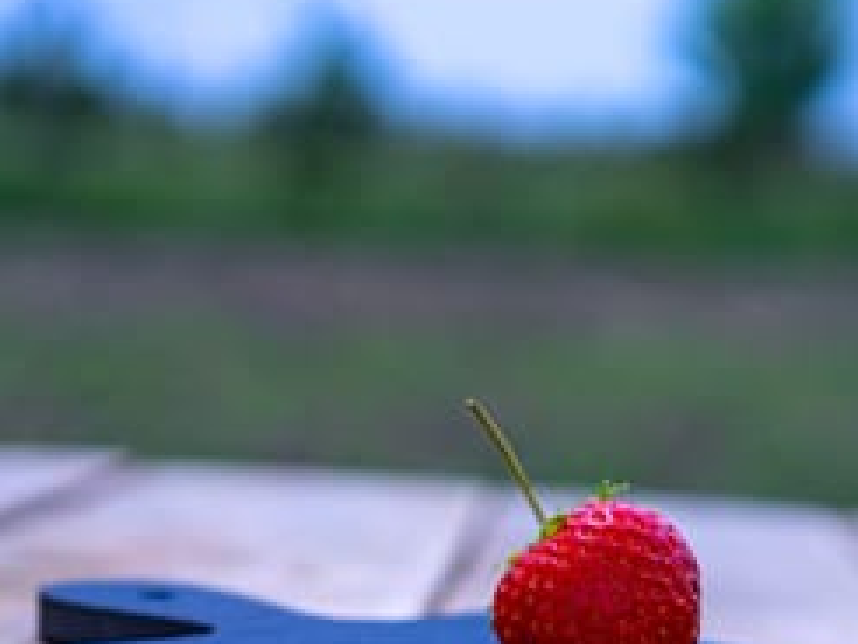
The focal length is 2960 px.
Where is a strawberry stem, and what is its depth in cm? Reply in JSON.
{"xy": [509, 456], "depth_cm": 51.7}
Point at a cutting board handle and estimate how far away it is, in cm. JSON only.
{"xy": [141, 610], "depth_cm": 55.2}
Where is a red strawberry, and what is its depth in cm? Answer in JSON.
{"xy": [597, 596], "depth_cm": 49.8}
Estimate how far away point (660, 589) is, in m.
0.502
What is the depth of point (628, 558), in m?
0.504
